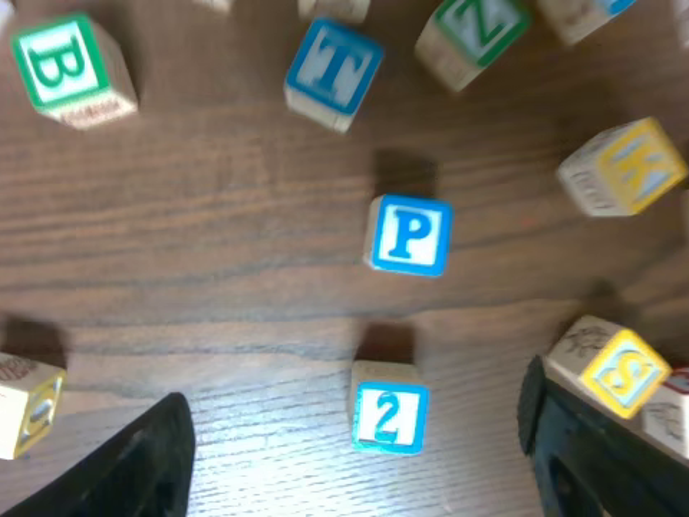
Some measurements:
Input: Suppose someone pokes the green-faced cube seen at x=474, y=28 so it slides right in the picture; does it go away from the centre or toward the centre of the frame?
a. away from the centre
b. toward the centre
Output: a. away from the centre
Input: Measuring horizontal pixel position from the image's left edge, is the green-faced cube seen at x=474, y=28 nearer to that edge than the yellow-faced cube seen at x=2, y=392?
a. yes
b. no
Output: b. no
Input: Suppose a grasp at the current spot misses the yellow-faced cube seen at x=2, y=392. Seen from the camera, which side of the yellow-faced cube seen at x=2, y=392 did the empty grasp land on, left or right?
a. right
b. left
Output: a. right
